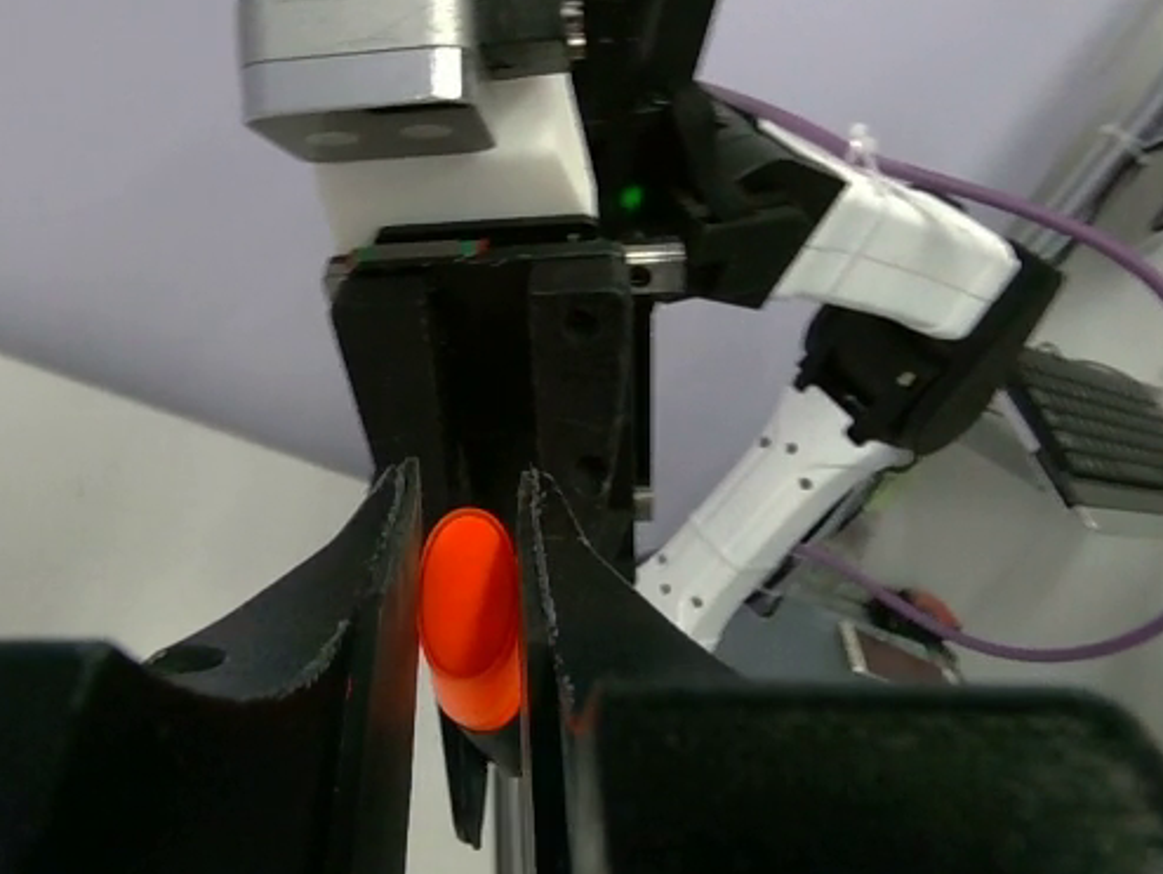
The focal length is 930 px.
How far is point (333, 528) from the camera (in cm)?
77.1
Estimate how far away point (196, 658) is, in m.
0.074
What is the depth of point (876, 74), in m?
0.731
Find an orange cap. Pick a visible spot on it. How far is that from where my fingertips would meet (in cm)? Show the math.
Where the fingertips would meet: pixel (477, 492), depth ≈ 14.9 cm
Orange cap: pixel (467, 583), depth ≈ 13.2 cm
Ahead = object depth - fingertip depth = 13.2 - 14.9 = -1.7 cm
Right of the fingertips ≈ -0.1 cm
Down from the fingertips ≈ 1.1 cm
Total distance = √(ahead² + right² + down²) = √((-1.7)² + (-0.1)² + 1.1²) = 2.0 cm
